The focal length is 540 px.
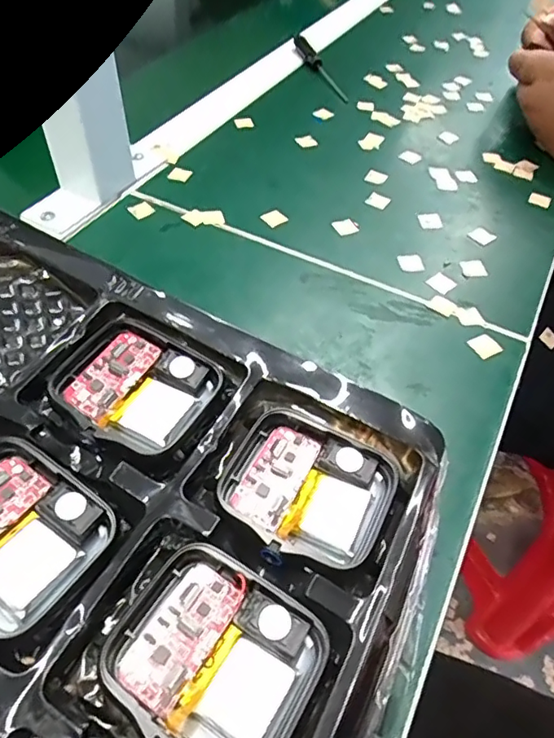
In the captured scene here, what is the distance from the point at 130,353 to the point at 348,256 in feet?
0.77

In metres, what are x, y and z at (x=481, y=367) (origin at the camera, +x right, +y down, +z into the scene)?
(0.118, -0.001, 0.312)

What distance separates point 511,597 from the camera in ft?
2.72

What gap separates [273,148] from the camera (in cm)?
45.9

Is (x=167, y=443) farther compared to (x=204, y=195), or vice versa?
(x=204, y=195)

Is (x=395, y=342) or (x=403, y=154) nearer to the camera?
(x=395, y=342)

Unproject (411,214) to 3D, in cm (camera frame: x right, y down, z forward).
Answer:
(10.1, -11.6, 40.7)

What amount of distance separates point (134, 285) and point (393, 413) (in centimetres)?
9.2

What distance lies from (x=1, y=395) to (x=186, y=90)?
197.1cm

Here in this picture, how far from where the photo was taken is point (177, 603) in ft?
0.41

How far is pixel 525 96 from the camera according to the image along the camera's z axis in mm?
458

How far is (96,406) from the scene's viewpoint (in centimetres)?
15.3

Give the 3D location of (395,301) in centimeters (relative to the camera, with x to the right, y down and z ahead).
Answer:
(7.5, -4.3, 34.2)

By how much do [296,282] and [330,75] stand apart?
12.72 inches

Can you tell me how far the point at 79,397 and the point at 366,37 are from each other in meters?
0.64

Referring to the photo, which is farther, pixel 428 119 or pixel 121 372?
pixel 428 119

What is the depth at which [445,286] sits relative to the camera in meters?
0.36

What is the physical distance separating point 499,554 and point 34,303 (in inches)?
41.31

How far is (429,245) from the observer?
38.0 centimetres

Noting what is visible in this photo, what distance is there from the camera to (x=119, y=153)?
1.268ft

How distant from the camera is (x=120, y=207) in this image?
1.286 feet

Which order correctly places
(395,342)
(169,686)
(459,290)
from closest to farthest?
1. (169,686)
2. (395,342)
3. (459,290)

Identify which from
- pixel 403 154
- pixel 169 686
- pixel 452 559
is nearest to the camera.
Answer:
pixel 169 686
